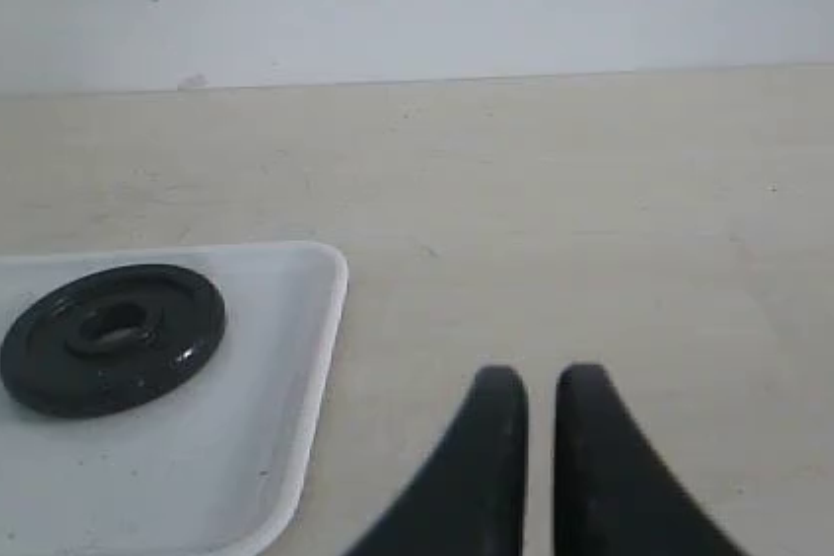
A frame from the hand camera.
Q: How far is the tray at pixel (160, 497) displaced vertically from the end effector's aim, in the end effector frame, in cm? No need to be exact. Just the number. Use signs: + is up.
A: -17
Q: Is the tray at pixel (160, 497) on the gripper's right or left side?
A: left
